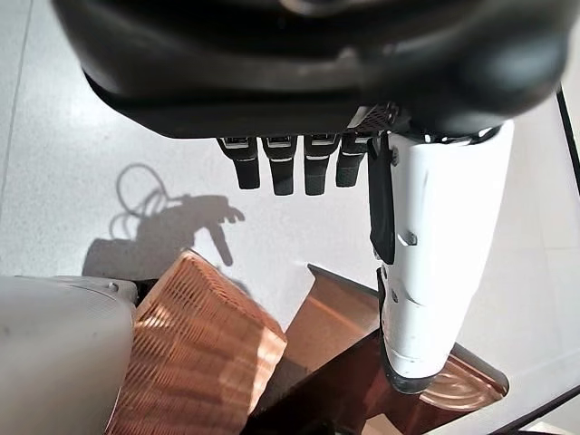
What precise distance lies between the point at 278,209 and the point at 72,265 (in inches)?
17.18

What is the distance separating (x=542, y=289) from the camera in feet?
3.66

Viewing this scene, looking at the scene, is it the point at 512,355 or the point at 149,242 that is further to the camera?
the point at 512,355

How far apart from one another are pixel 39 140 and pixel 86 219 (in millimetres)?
179

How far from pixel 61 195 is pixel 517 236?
140.3cm

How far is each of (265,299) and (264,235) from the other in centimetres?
15.1

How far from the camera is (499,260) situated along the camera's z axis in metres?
1.05

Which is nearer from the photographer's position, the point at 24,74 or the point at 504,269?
the point at 24,74

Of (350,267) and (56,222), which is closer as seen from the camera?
(56,222)

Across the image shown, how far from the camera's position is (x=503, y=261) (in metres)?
1.06

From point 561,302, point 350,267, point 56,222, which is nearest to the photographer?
point 56,222

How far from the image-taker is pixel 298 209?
0.77 meters

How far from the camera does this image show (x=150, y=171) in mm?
644

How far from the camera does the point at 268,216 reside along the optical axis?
737 millimetres

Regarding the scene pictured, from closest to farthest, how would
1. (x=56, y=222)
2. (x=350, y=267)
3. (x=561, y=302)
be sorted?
(x=56, y=222)
(x=350, y=267)
(x=561, y=302)

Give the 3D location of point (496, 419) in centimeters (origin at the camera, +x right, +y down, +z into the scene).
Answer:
(61.4, 64.0, 91.1)

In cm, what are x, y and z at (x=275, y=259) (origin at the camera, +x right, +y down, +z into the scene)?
(-5.7, 11.4, 71.9)

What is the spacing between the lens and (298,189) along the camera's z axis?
0.78 meters

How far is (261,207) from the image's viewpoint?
73.3 centimetres

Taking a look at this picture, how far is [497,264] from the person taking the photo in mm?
1045

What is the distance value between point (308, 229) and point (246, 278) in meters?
0.20

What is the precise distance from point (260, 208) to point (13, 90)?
0.55 meters

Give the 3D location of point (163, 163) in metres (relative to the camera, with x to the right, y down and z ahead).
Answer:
(-0.300, -0.110, 0.658)
